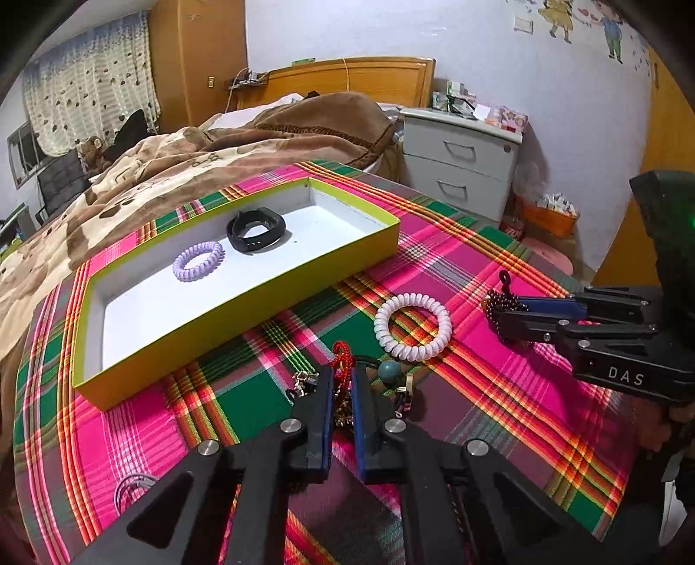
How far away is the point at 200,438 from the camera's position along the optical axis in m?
0.121

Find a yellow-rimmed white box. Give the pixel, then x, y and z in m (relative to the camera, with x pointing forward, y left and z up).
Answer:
[243,313], at (0.163, 0.065, -0.006)

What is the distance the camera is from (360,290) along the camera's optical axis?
0.202 m

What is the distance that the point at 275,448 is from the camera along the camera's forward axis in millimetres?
67

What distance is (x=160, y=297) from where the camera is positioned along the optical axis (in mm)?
199

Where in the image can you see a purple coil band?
(198,261)

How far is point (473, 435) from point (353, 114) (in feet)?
3.044

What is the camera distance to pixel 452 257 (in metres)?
0.233

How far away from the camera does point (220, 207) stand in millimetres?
250

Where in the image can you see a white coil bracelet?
(413, 327)

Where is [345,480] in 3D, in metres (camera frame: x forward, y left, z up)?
(0.110, 0.000, -0.086)

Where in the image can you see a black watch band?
[256,230]

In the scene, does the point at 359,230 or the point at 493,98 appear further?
the point at 493,98

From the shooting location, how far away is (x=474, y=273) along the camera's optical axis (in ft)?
0.712

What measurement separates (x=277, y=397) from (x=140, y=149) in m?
1.459

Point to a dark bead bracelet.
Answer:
(500, 304)

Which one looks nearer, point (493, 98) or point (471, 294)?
point (471, 294)

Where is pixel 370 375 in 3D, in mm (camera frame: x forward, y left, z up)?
(153, -15, -42)

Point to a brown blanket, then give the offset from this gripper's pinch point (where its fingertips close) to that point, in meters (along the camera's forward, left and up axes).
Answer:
(196, 152), offset (0.704, 0.604, 0.650)

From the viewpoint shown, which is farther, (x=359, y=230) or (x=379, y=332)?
(x=359, y=230)

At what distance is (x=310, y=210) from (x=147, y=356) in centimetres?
23.3

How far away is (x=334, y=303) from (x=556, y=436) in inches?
7.13

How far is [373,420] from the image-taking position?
0.082 meters
